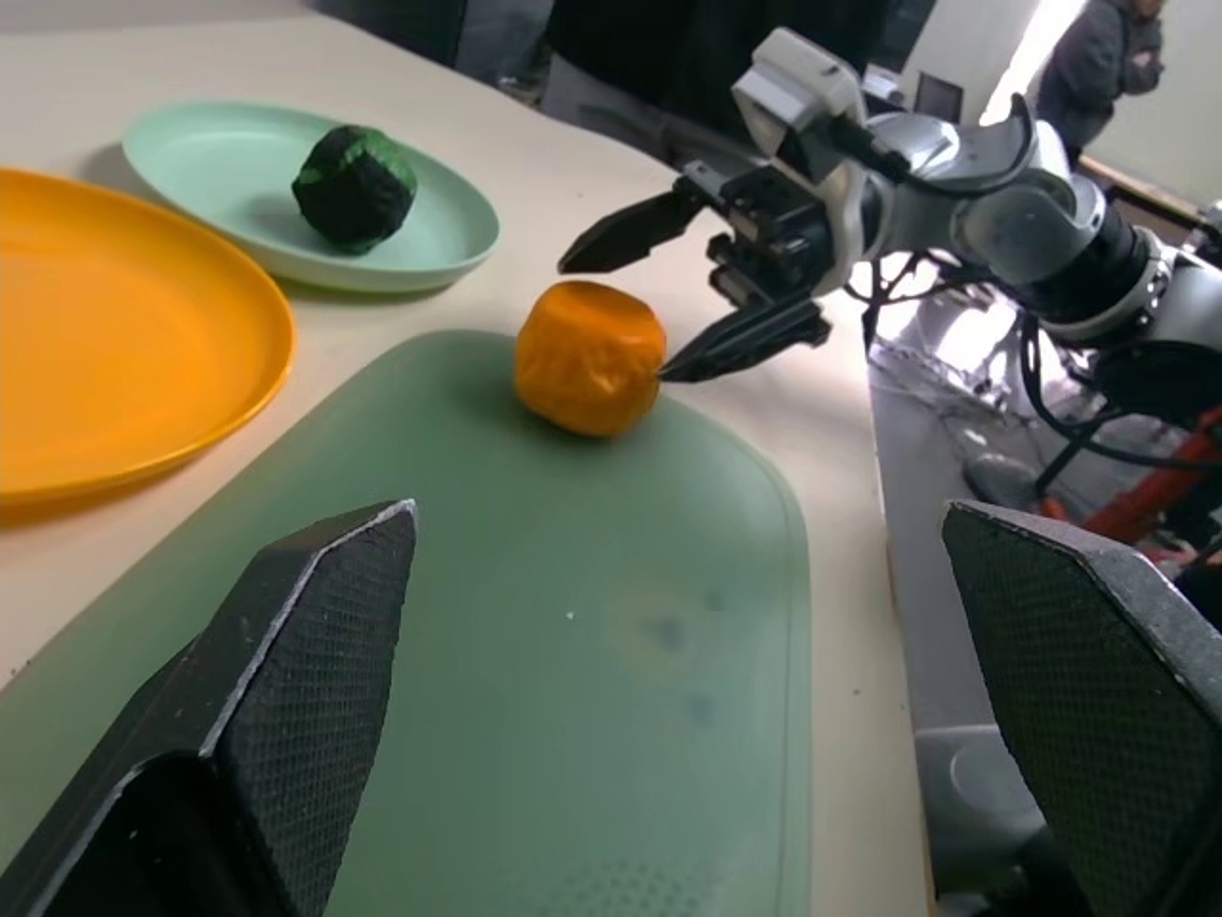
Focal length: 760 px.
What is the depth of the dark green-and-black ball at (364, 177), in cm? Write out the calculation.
Actual span: about 6.1 cm
Edge pixels: (322, 234), (393, 139)
Span in pixels = sqrt((393 - 322)^2 + (234 - 139)^2) = 119 px
Depth = focal length * actual span / span in pixels = 760 * 6.1 / 119 = 39.0 cm
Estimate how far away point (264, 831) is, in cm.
6.0
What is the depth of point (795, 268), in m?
0.335
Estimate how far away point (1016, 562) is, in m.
0.084
